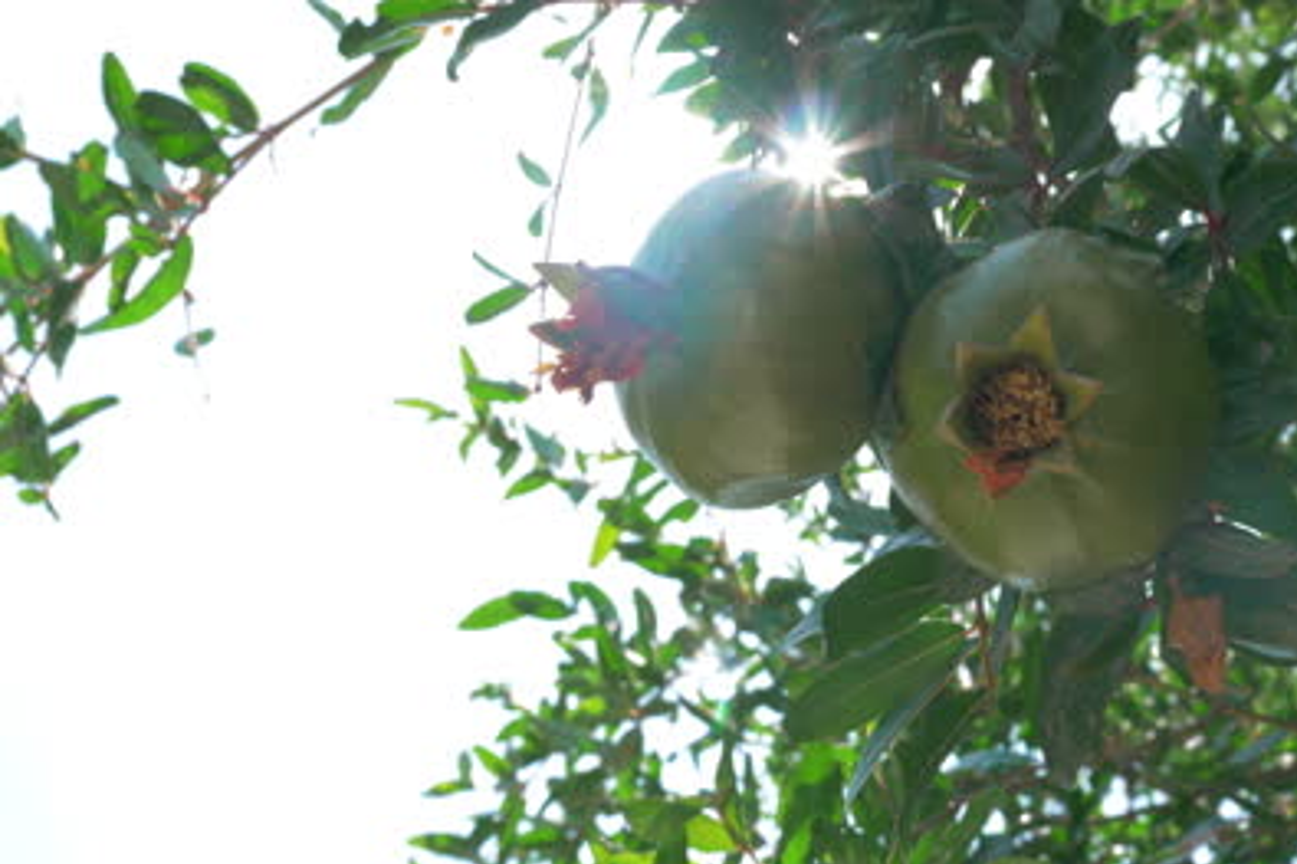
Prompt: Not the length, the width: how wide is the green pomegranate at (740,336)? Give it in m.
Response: 0.07 m

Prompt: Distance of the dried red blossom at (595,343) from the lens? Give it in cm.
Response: 40 cm

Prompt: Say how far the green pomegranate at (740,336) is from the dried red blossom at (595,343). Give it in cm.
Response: 4 cm

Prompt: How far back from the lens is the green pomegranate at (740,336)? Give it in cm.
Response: 39 cm

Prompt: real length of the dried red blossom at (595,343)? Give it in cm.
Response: 3 cm

